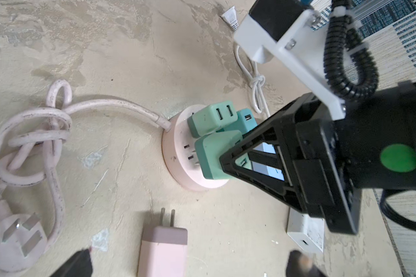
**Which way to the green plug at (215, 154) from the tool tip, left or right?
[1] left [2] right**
2

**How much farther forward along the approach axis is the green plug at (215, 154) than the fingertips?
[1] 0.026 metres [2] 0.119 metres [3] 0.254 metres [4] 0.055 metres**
2

